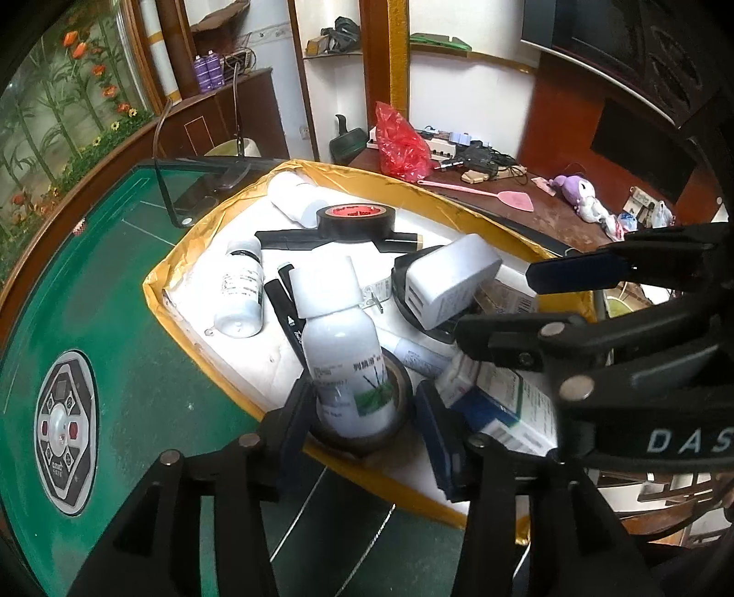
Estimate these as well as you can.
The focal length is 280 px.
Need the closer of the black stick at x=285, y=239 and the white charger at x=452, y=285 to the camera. white charger
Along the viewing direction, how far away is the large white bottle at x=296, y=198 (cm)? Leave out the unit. 21.7
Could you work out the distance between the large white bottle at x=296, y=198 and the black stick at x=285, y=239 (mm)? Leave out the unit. 36
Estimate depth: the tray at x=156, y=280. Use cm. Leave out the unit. 17.0
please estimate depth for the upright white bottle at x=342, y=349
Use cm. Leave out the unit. 11.1
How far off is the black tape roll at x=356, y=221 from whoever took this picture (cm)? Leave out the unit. 19.4
